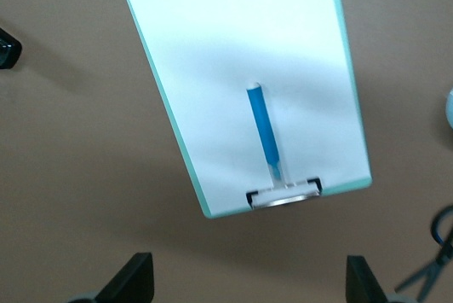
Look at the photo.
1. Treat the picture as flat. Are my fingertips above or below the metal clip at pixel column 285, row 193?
below
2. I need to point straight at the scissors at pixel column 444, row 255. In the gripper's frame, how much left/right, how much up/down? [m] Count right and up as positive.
(0.241, -0.121)
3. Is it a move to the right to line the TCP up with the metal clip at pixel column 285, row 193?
yep
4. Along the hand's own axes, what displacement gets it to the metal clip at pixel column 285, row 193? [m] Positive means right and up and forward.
(0.027, -0.033, 0.251)
